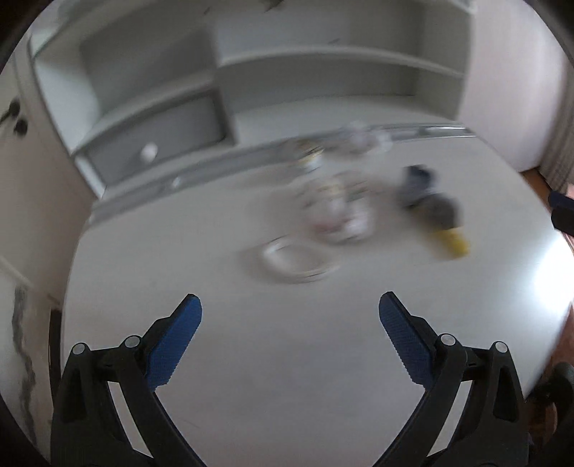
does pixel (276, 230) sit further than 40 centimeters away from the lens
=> nope
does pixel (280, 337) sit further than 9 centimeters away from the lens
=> yep
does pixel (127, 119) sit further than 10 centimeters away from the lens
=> yep
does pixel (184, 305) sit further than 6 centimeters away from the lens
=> yep
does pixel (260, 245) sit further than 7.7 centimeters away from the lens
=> yep
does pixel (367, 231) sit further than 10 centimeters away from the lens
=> yep
